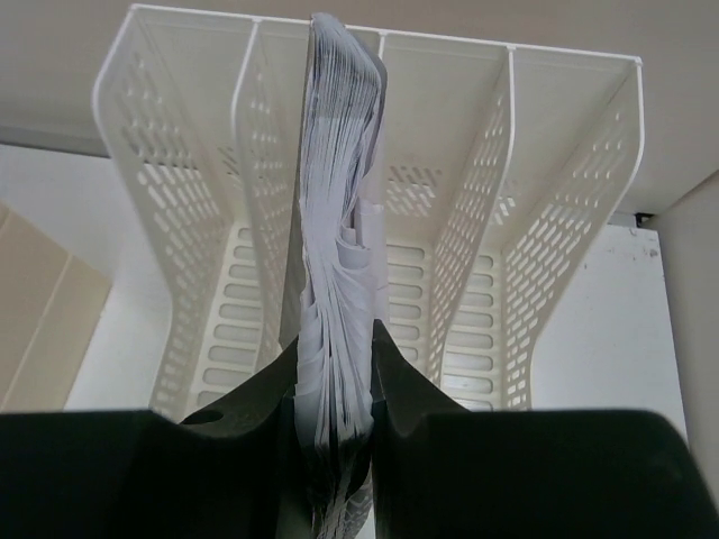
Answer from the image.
Prompt: How far do you reckon the point at column 447, row 289 is from the point at column 454, row 208, in centimeters?
Response: 7.6 centimeters

Prompt: Give me the direct distance from the point at column 47, row 63 to the point at column 475, row 237. [centimeters]
Response: 47.2 centimeters

Prompt: Does the point at column 260, row 327 fall at a range of less than 20 centimeters from the camera?
Response: no

Prompt: Estimate the distance between the camera and the point at column 454, row 208. [centimeters]
Response: 41.6 centimeters

